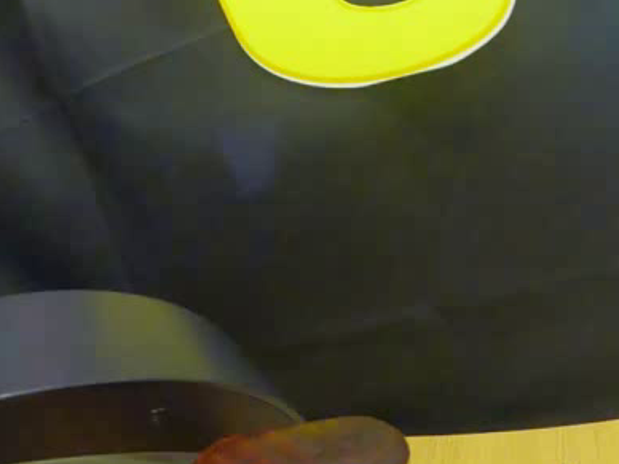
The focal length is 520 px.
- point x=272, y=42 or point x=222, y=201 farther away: point x=222, y=201
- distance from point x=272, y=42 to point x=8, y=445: 49 cm
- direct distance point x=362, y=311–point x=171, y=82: 37 cm
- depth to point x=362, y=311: 58 cm
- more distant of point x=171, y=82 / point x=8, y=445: point x=171, y=82
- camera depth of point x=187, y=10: 52 cm
